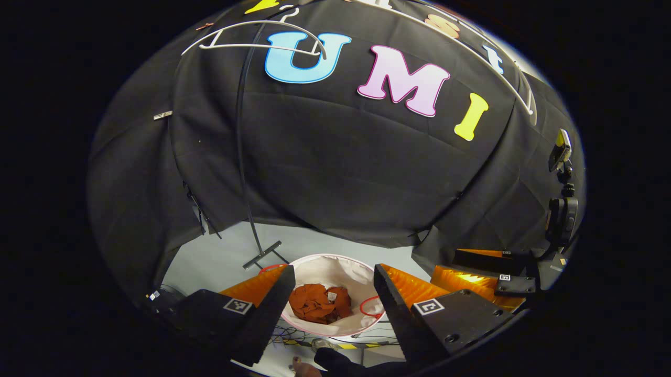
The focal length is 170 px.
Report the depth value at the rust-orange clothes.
0.658 m
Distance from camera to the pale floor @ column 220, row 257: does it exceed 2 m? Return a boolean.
false
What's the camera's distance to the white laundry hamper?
0.698 m
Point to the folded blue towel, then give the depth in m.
folded blue towel not visible
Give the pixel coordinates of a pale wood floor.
not in frame
